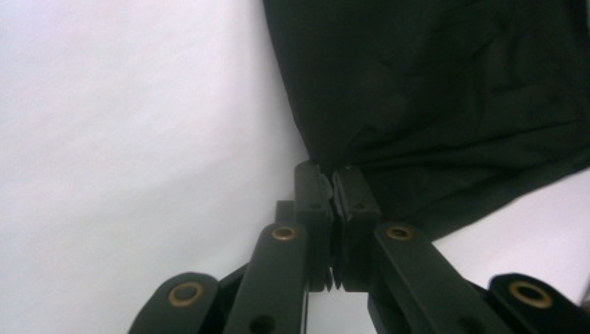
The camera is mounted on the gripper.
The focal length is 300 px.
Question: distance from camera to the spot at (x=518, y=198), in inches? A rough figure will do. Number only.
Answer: 7

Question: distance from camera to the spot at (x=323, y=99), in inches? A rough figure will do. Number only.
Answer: 5

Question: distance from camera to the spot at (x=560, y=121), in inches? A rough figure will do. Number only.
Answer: 8

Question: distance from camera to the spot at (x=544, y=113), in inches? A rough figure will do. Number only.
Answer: 8

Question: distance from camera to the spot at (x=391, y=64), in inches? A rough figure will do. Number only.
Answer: 6

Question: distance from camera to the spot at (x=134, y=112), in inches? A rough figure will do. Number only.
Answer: 5

